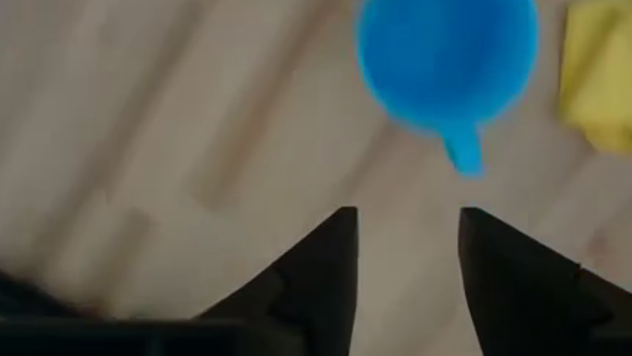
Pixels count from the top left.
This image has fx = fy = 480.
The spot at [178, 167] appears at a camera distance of 34cm.
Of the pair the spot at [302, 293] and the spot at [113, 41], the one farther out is the spot at [113, 41].
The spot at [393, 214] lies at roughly 35cm from the camera.
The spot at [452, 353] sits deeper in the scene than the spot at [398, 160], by 6cm.
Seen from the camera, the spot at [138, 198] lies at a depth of 35cm.
